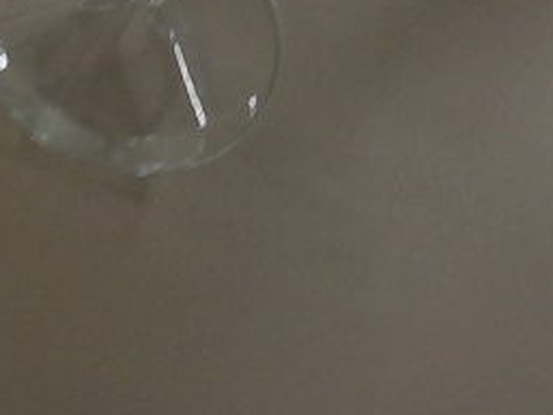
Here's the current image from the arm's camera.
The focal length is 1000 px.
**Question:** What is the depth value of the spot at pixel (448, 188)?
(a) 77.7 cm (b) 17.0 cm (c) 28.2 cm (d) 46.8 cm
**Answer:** (d)

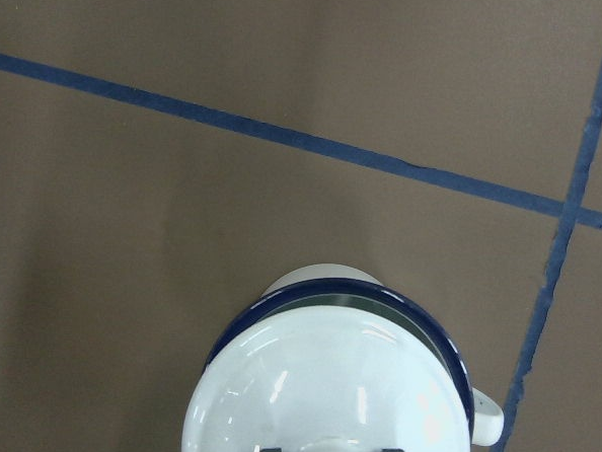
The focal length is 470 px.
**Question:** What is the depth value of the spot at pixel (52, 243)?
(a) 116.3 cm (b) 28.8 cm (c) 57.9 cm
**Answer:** (b)

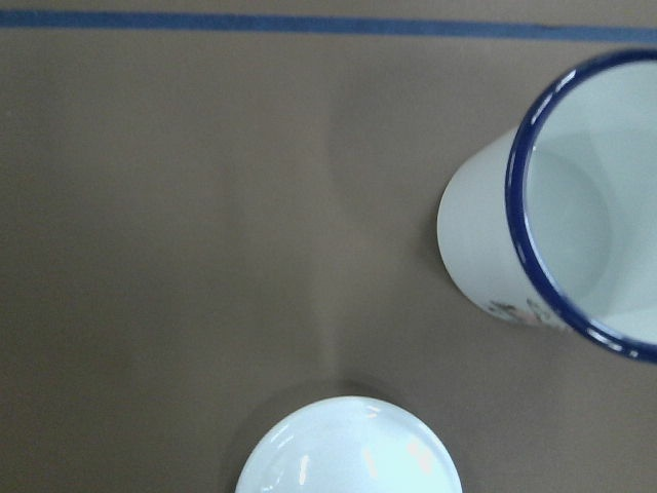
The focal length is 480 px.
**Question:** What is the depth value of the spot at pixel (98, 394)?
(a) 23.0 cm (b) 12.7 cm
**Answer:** (a)

